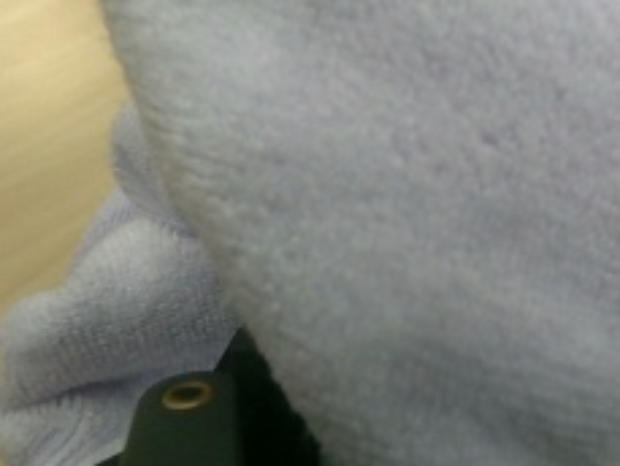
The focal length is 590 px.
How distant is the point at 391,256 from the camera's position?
62 mm

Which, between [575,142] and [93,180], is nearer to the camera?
[575,142]

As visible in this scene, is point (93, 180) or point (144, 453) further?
point (93, 180)

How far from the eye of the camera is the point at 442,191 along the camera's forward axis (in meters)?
0.060

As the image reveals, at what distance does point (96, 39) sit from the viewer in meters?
0.363

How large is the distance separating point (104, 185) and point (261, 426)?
25.5 centimetres

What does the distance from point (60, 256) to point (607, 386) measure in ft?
0.884

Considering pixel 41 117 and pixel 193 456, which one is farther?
pixel 41 117

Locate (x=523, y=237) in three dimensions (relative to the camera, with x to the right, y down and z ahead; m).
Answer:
(0.023, 0.000, 0.060)

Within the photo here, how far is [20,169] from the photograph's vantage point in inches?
12.26

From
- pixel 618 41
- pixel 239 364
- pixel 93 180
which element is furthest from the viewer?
pixel 93 180

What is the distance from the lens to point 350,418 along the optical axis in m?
0.065

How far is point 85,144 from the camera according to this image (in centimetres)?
32.2

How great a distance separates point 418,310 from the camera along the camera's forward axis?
6.1 cm

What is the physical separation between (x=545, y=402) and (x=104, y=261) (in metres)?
0.070

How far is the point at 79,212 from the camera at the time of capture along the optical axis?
0.300 meters

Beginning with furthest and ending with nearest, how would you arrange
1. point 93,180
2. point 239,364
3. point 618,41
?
point 93,180, point 239,364, point 618,41

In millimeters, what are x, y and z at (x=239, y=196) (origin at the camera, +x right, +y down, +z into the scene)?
(-7, -4, 63)

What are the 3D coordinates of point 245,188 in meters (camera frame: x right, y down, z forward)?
(-0.006, -0.005, 0.063)

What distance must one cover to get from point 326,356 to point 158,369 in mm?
43

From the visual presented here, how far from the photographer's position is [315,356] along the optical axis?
65mm
